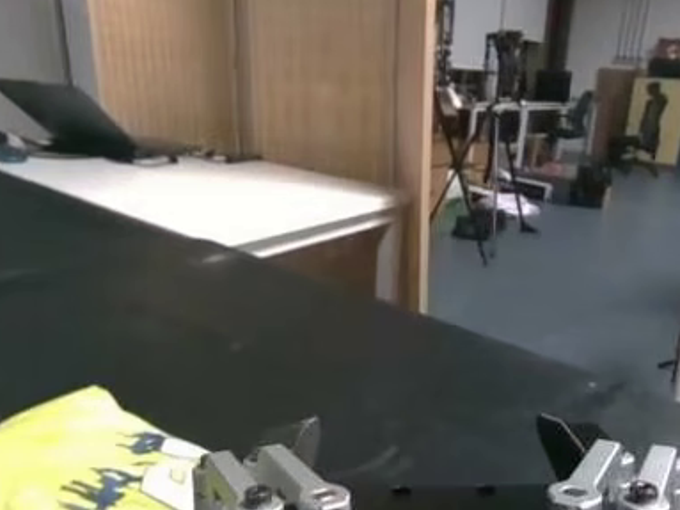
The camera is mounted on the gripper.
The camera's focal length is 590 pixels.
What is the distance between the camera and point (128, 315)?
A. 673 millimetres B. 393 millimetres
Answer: A
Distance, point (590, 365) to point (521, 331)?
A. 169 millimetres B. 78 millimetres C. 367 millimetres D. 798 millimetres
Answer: C
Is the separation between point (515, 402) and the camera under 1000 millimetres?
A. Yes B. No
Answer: A
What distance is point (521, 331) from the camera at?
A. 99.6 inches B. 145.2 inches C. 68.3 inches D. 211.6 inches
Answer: A
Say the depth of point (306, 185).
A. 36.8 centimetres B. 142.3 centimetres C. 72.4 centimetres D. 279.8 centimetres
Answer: B
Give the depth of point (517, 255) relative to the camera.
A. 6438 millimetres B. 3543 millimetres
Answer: B
